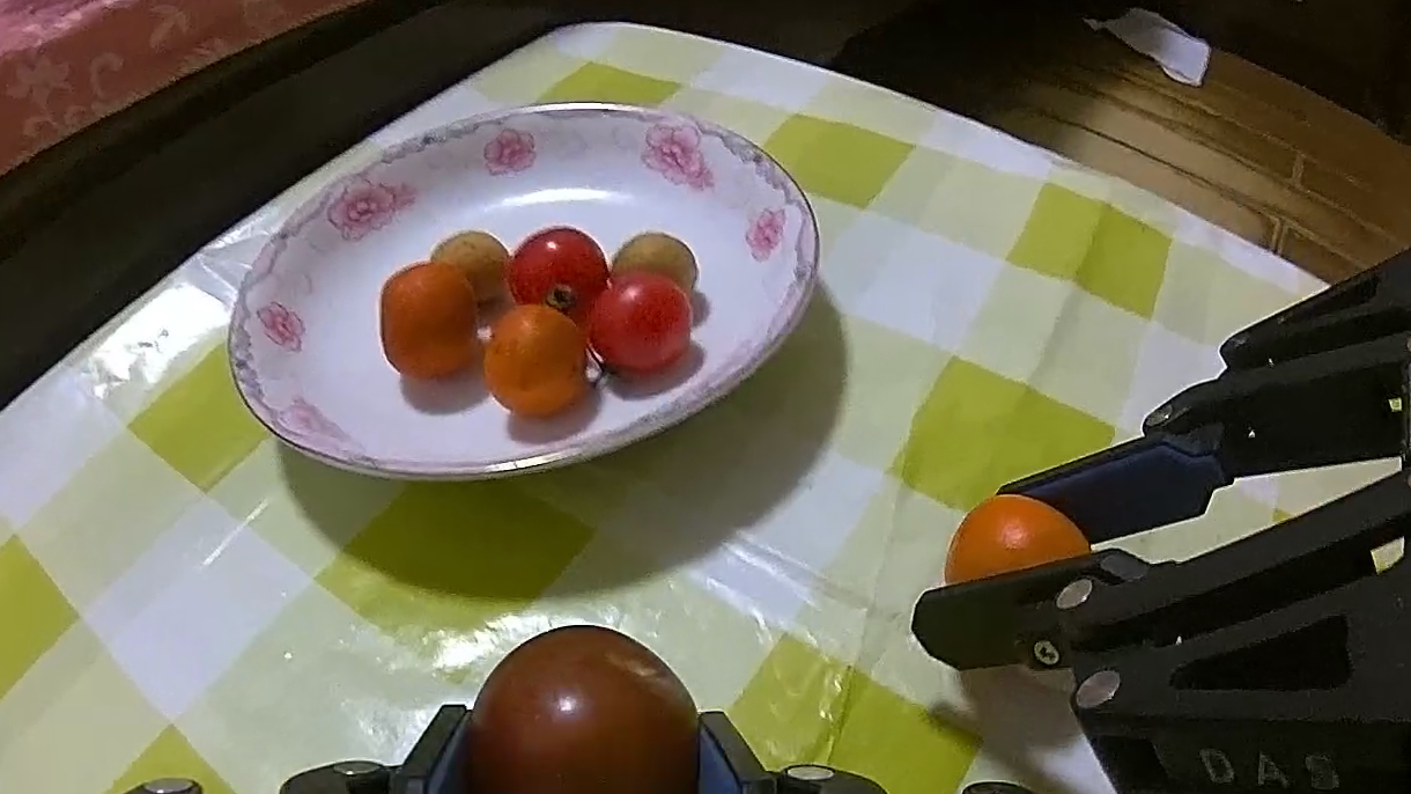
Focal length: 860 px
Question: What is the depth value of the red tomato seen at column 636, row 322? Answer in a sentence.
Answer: From where the picture was taken, the red tomato seen at column 636, row 322 is about 9.1 inches away.

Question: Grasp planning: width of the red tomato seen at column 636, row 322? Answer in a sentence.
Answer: The width of the red tomato seen at column 636, row 322 is 1.1 inches.

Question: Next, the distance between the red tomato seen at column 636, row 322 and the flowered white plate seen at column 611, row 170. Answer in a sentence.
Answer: Between the red tomato seen at column 636, row 322 and the flowered white plate seen at column 611, row 170, the distance is 4.0 inches.

